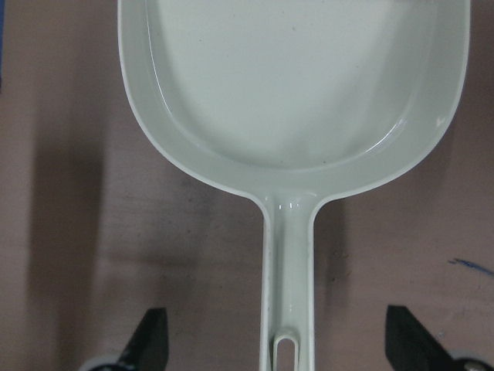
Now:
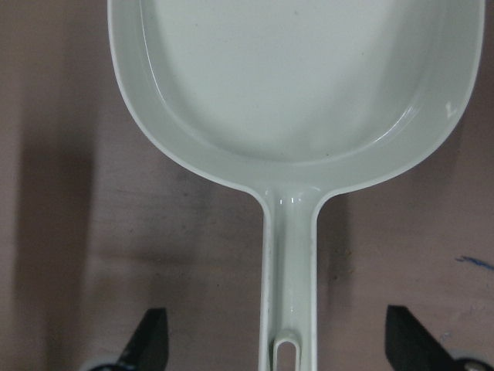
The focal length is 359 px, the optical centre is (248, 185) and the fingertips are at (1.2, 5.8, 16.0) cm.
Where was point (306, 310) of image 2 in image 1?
[304, 309]
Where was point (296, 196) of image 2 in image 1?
[294, 202]
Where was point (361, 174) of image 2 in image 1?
[355, 180]
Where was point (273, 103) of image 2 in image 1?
[273, 114]
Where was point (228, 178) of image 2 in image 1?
[230, 184]
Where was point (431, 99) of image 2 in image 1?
[421, 110]
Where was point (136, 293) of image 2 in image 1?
[143, 294]
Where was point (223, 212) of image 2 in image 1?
[225, 217]
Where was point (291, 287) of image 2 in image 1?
[290, 287]
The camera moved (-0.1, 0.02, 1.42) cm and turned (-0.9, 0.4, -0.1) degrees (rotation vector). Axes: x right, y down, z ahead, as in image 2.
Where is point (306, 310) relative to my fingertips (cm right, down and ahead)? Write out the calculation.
In image 1: (304, 309)
Lens distortion: small
Corrected for the turn = (304, 309) rotated by (0.9, -0.4, 0.1) degrees = (301, 303)
Disparity in y = 303 - 310 = -7 px, too small to triangulate
Estimated depth ≈ 19.2 cm
Right of the camera = (x - centre x) * depth / focal length = (306 - 248) * 19.2 / 359 = 3.1 cm
Down from the camera = (y - centre y) * depth / focal length = (310 - 185) * 19.2 / 359 = 6.7 cm
From the fingertips = (right, down, depth) - fingertips = (3.1, 6.7, 19.2) - (1.2, 5.8, 16.0) = (1.9, 0.9, 3.2) cm
Would the fingertips close on that exact spot? no
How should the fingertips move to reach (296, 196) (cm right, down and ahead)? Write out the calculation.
In image 1: (294, 202)
Lens distortion: small
Corrected for the turn = (294, 202) rotated by (0.9, -0.4, 0.1) degrees = (291, 196)
Disparity in x = 291 - 296 = -5 px, too small to triangulate
Estimated depth ≈ 20.1 cm
Right of the camera = (x - centre x) * depth / focal length = (296 - 248) * 20.1 / 359 = 2.7 cm
Down from the camera = (y - centre y) * depth / focal length = (196 - 185) * 20.1 / 359 = 0.6 cm
From the fingertips = (right, down, depth) - fingertips = (2.7, 0.6, 20.1) - (1.2, 5.8, 16.0) = (1.5, -5.2, 4.1) cm
Would the fingertips close on that exact spot? no
